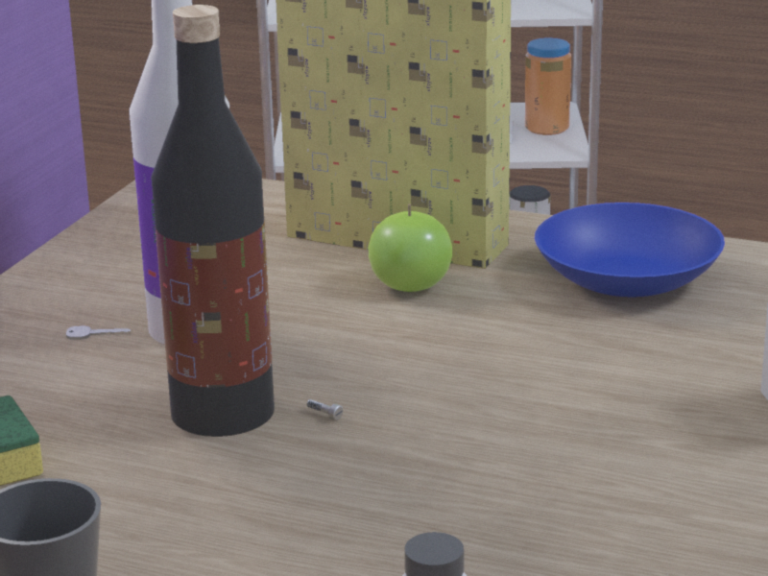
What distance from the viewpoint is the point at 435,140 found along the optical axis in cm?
146.3

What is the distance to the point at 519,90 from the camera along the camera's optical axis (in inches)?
157.64

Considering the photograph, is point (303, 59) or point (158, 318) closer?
point (158, 318)

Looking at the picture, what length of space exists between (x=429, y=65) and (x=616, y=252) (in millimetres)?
235

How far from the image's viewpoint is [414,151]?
4.840 ft

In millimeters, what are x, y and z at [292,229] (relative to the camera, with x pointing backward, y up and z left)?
(-1560, 52, 82)

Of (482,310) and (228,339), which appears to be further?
(482,310)

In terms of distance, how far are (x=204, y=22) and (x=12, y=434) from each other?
1.015 ft

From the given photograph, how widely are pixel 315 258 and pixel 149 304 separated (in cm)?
19.7

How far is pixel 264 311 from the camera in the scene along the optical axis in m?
1.224

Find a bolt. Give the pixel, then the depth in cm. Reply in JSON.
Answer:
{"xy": [329, 410], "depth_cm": 125.1}

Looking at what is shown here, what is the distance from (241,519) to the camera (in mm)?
1137

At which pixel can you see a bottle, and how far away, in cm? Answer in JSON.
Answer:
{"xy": [211, 249], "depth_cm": 117.7}

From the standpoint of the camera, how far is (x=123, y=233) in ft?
5.187

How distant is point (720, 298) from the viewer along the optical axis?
143.0cm

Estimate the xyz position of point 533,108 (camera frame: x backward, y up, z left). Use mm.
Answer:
(-2967, 308, -255)

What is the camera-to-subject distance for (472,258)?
149.3 cm

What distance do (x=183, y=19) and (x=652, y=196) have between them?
2.354m

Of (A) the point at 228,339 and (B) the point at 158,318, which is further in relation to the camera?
(B) the point at 158,318
